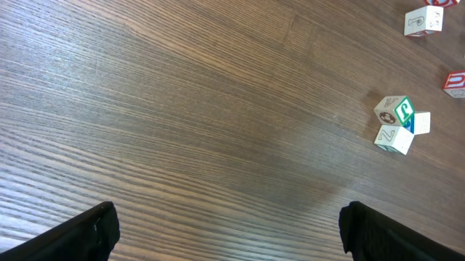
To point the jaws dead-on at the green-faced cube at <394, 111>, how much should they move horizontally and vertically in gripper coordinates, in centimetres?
right: 21.0; down: 3.8

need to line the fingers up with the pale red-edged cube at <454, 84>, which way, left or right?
right

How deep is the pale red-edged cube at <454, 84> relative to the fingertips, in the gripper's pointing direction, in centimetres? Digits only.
28.1

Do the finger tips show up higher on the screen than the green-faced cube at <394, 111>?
no

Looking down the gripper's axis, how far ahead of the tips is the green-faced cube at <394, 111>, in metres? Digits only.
0.212

